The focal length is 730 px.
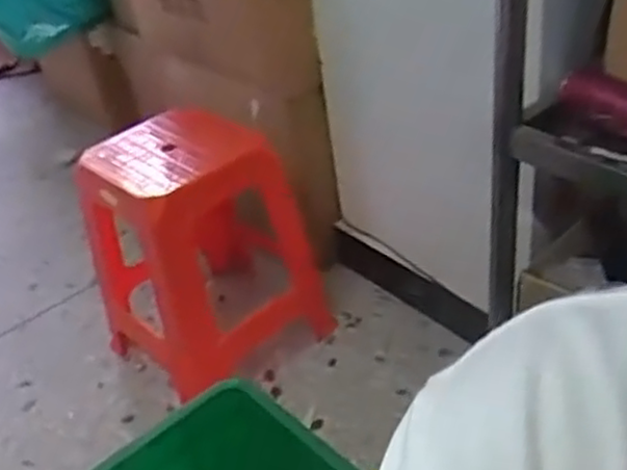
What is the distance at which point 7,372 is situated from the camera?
162.2 cm

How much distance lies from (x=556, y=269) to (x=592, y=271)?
5.0cm

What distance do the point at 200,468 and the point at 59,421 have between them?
55.6cm

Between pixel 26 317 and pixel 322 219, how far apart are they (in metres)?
0.742

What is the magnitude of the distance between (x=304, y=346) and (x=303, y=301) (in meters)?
0.104

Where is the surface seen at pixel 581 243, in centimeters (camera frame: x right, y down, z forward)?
(43.1, 1.4, 116.4)

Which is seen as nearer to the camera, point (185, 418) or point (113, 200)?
point (185, 418)

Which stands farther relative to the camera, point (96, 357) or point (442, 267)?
point (96, 357)

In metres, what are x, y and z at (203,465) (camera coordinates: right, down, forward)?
(-0.158, 0.330, 1.060)

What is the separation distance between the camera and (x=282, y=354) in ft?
5.144

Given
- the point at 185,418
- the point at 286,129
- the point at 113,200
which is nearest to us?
the point at 185,418

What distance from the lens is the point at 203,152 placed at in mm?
1309

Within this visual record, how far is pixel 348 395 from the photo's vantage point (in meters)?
1.459

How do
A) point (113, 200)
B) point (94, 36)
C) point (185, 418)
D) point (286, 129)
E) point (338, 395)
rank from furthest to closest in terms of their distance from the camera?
point (94, 36), point (286, 129), point (338, 395), point (113, 200), point (185, 418)

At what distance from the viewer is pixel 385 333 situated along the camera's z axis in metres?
1.577

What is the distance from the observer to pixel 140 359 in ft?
5.311

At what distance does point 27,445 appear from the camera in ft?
4.803

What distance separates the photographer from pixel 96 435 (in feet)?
4.785

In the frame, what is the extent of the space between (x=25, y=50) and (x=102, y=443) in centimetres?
177.2

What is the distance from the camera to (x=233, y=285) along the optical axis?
1.733 meters

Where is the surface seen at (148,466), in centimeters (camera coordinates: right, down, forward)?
(-21.9, 30.6, 98.1)

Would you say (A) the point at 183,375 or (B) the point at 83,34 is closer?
(A) the point at 183,375

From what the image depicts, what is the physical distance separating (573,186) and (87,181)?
0.835 meters
